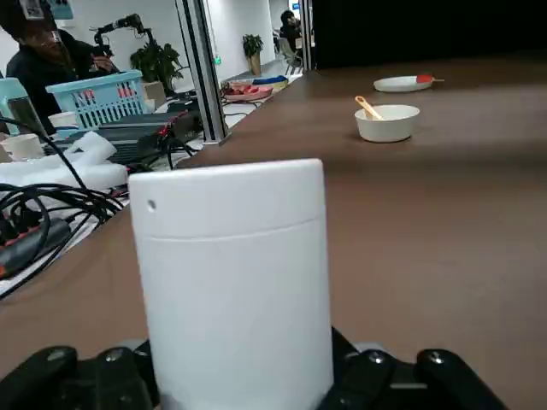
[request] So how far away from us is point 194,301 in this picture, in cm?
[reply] Its depth is about 8.5 centimeters.
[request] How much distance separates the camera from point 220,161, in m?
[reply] Estimated at 0.648 meters.
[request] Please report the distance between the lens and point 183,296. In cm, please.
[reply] It's roughly 8.6 centimeters from the lens.
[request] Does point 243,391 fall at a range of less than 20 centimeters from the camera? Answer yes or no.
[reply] yes
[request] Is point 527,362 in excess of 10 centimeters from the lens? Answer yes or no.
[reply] yes
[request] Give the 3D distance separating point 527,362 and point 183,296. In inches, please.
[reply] I get 9.4 inches.
